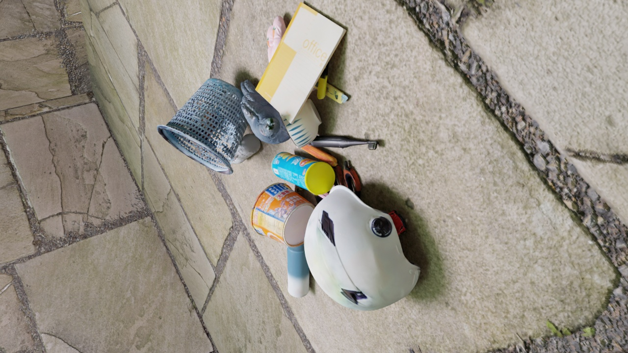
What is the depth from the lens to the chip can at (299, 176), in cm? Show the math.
Edge pixels: (274, 156), (333, 185)
True size parallel to the image plane ≈ 15.2 cm
Apparent size = √((333 - 274)² + (185 - 156)²) = 66 px
Focal length ≈ 450 px
Depth = focal length · true size / apparent size = 450 · 15.2 / 66 = 103.6 cm
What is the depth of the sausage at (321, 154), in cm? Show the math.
Edge pixels: (303, 146), (337, 163)
True size parallel to the image plane ≈ 8.7 cm
Apparent size = √((337 - 303)² + (163 - 146)²) = 38 px
Depth = focal length · true size / apparent size = 450 · 8.7 / 38 = 103.0 cm
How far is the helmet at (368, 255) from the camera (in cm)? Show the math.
Edge pixels: (332, 187), (397, 301)
True size parallel to the image plane ≈ 26.2 cm
Apparent size = √((397 - 332)² + (301 - 187)²) = 131 px
Depth = focal length · true size / apparent size = 450 · 26.2 / 131 = 90.0 cm
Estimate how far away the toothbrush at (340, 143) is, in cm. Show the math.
Edge pixels: (313, 140), (378, 144)
True size parallel to the image plane ≈ 13.6 cm
Apparent size = √((378 - 313)² + (144 - 140)²) = 65 px
Depth = focal length · true size / apparent size = 450 · 13.6 / 65 = 94.2 cm
